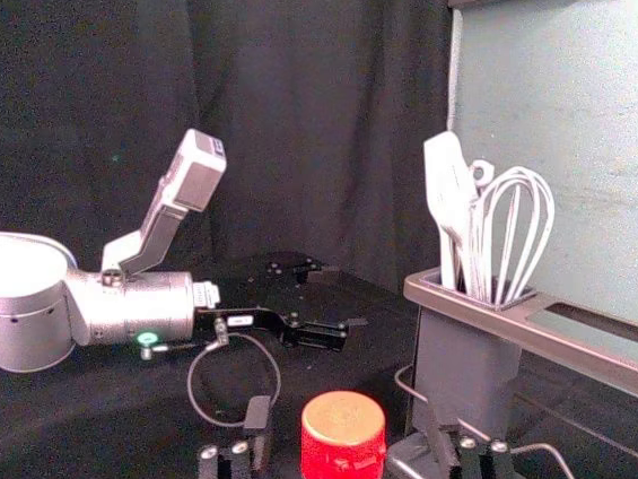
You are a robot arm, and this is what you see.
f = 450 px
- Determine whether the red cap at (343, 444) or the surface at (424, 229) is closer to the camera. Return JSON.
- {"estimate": "red cap at (343, 444)"}
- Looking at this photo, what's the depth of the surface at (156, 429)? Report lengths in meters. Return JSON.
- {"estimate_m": 0.394}
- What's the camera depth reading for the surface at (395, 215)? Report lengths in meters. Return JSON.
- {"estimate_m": 0.934}
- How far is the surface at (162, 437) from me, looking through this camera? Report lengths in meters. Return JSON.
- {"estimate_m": 0.386}
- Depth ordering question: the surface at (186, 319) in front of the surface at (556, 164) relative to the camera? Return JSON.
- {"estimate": true}
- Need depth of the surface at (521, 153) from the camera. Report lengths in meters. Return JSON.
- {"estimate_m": 0.796}
